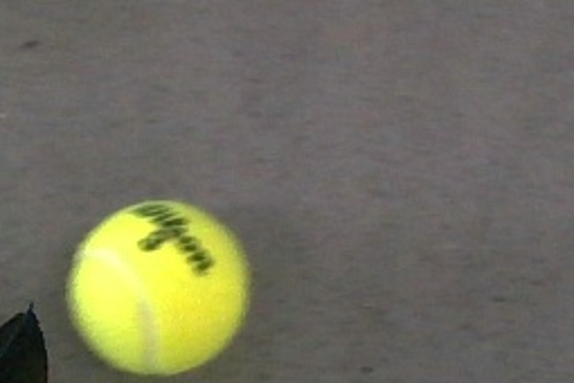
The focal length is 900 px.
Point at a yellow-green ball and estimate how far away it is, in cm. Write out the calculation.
Location: (160, 273)
Edges: (68, 287), (248, 287)
Span in the image = 248 − 68 = 180 px
True span ≈ 6.6 cm
Depth = focal length × true span ÷ span in the image = 900 × 6.6 ÷ 180 = 33.0 cm
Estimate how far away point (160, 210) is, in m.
0.33
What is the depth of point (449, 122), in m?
0.48
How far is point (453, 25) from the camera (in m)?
0.54
